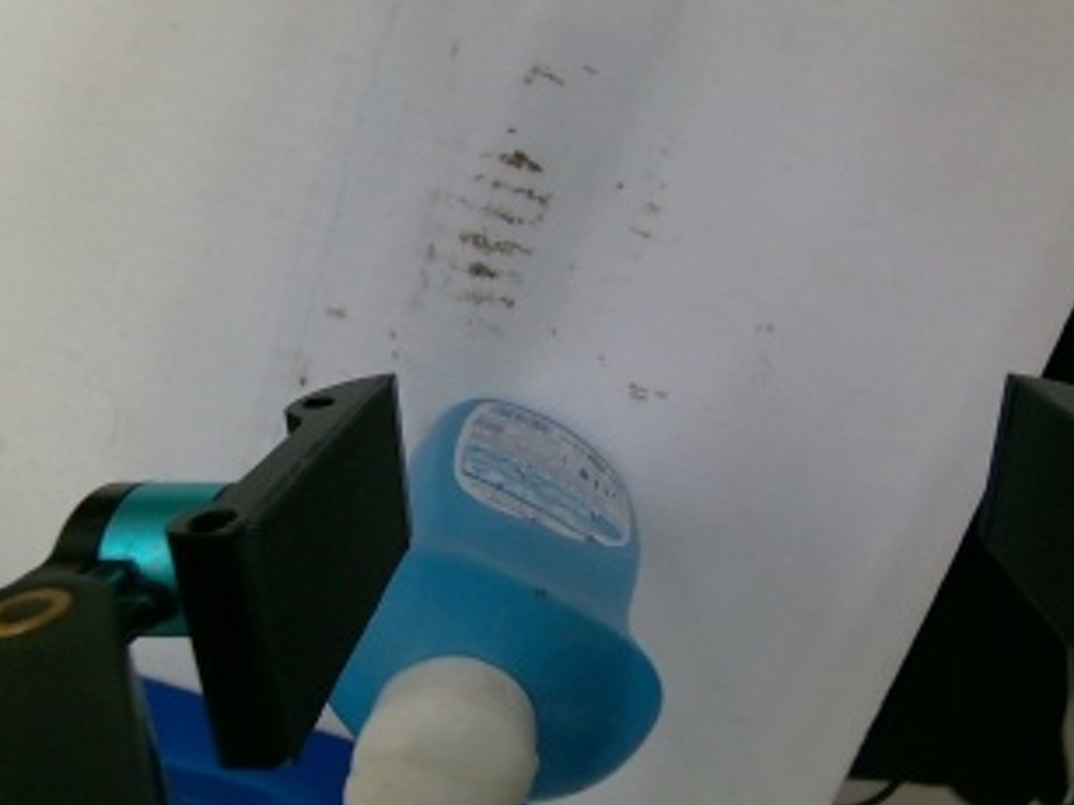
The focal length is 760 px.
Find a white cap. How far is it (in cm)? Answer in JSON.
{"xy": [446, 743], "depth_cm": 13.5}
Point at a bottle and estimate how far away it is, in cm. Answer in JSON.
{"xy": [498, 691], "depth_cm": 14.6}
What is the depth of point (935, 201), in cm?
31.1
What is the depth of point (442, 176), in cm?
29.8
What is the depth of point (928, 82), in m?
0.301
